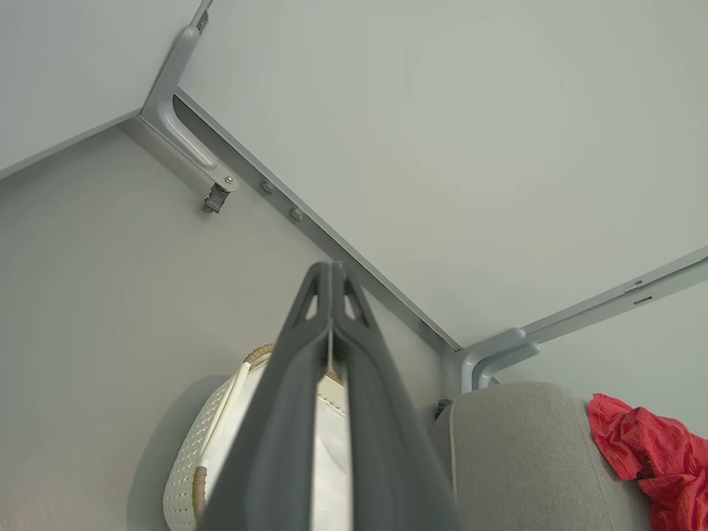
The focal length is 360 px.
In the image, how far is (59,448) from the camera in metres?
0.360

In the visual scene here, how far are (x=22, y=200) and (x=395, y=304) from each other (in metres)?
0.825

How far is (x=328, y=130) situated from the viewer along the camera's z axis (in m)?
0.681

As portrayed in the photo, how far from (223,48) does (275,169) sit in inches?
9.49

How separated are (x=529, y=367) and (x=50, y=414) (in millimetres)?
1023

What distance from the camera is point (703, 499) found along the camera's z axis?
1.549ft

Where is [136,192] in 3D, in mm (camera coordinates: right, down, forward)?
(-375, -126, 584)

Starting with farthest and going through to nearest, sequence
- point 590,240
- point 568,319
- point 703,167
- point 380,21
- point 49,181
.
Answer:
point 568,319 → point 590,240 → point 703,167 → point 380,21 → point 49,181

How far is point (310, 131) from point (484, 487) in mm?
682

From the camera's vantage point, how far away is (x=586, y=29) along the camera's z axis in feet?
1.735

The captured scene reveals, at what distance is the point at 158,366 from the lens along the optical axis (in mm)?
478

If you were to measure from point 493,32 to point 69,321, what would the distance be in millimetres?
728

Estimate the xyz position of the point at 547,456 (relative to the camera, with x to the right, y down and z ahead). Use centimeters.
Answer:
(29.0, 28.7, 56.8)

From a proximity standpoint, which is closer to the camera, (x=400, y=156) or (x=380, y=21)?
(x=380, y=21)

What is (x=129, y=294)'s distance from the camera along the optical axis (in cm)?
49.5

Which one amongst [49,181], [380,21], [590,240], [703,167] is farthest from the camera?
[590,240]

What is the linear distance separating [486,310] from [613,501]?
441mm

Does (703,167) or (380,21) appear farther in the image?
(703,167)

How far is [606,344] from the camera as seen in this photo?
908 millimetres

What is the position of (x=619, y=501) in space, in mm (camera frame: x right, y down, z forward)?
(362, 324, 515)

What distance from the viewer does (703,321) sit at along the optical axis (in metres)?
0.825

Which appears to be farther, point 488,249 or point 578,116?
point 488,249

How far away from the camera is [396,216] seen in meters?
0.775
